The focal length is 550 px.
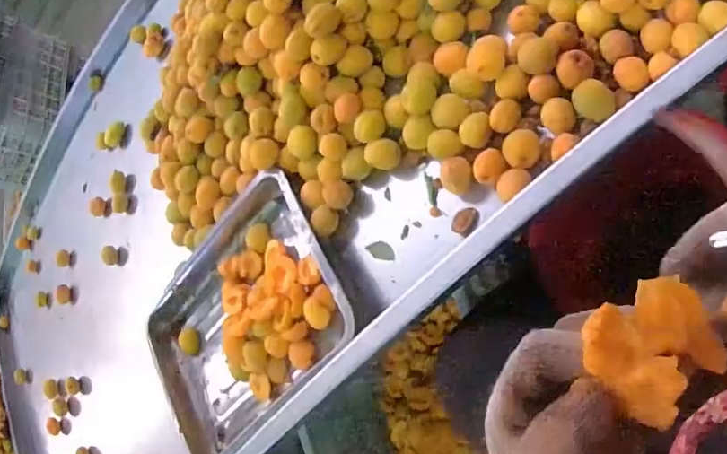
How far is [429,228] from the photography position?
0.578 metres

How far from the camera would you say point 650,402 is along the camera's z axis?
194 millimetres

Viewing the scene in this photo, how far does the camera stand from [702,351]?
19.9 cm

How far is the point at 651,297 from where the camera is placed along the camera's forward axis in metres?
0.196

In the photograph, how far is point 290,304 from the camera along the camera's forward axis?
25.11 inches

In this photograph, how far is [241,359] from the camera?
0.687 m

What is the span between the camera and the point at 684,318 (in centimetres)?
19.4

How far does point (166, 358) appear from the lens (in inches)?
31.22

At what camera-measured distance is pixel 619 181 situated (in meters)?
0.608
